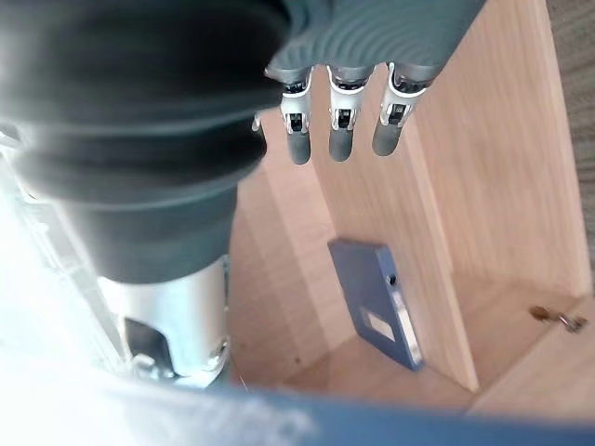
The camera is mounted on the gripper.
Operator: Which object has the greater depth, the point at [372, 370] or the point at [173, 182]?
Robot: the point at [372, 370]
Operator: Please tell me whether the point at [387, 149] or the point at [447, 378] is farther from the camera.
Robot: the point at [447, 378]
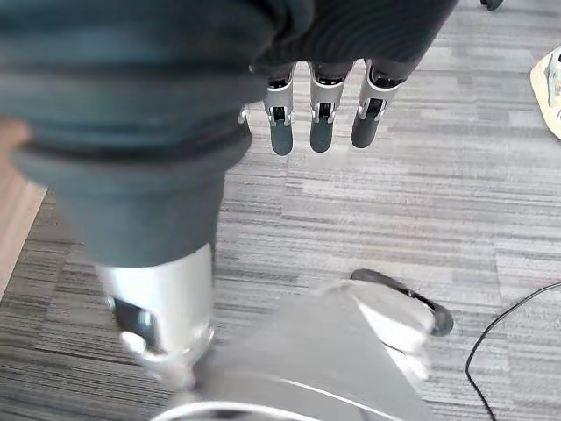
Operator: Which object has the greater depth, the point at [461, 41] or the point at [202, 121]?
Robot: the point at [461, 41]
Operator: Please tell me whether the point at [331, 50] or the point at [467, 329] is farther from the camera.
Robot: the point at [467, 329]
